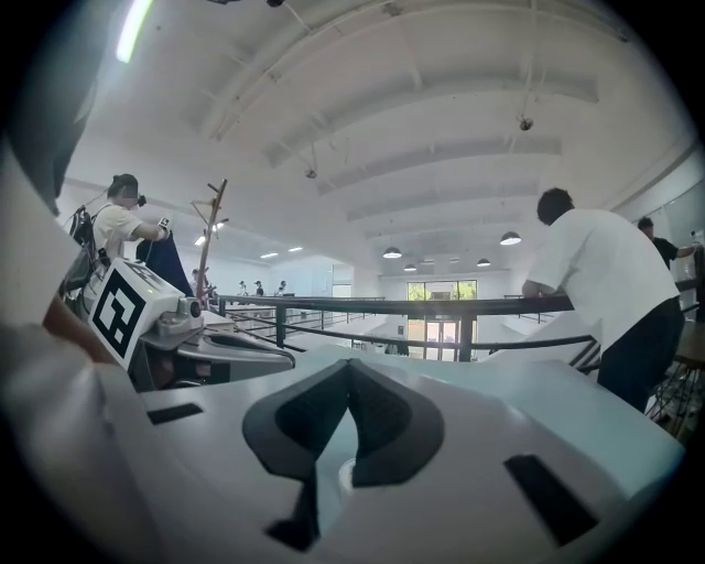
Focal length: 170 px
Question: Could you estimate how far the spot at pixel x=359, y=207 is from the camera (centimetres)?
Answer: about 486.5 centimetres

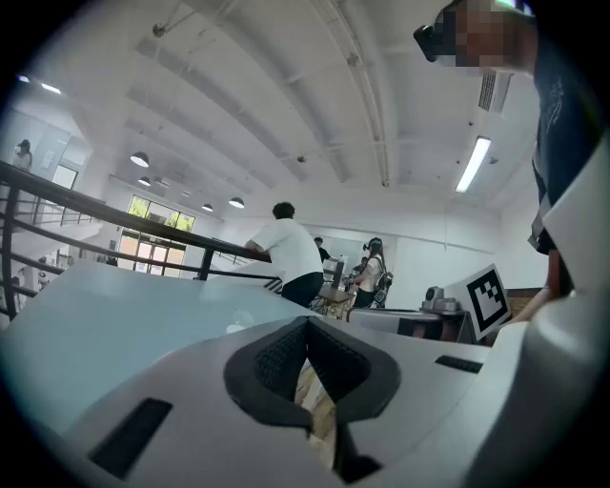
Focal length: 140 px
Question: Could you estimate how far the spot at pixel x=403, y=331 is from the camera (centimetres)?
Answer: about 11.9 centimetres

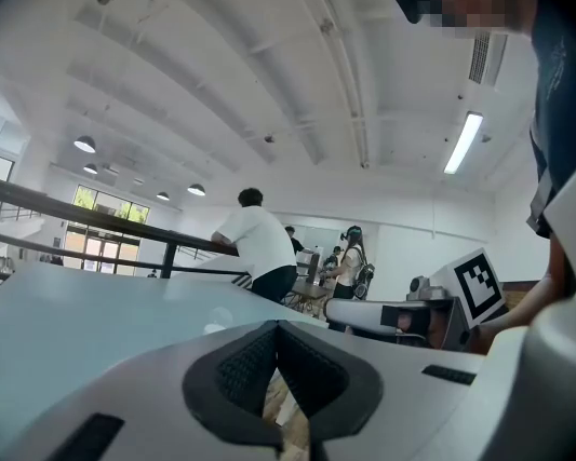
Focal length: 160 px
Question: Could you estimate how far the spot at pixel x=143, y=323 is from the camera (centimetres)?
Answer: about 33.3 centimetres

